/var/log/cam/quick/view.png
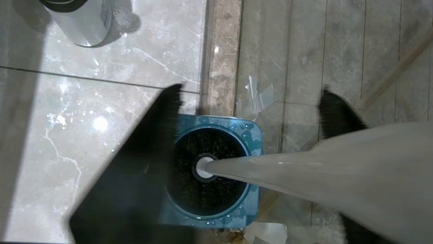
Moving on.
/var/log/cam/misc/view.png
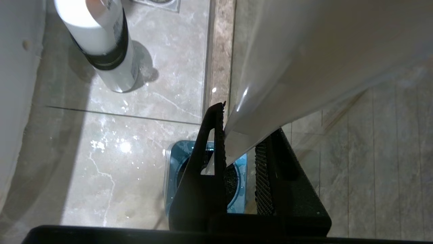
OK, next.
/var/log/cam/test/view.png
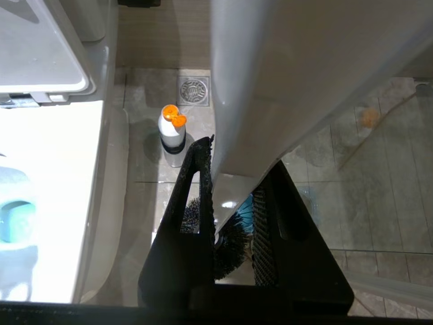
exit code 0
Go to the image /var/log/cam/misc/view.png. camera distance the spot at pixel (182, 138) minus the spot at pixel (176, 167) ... 0.181 meters
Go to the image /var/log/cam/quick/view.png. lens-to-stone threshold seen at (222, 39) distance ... 0.413 meters
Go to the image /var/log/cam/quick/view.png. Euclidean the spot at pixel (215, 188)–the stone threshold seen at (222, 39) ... 0.235 meters
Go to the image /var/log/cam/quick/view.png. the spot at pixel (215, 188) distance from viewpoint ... 0.274 meters
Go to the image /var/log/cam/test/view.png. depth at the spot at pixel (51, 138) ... 0.416 meters
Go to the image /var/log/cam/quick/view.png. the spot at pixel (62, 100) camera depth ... 0.394 meters
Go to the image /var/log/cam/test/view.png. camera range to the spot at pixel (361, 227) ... 0.814 meters
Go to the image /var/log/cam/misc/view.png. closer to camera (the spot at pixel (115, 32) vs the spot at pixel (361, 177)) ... The spot at pixel (115, 32)
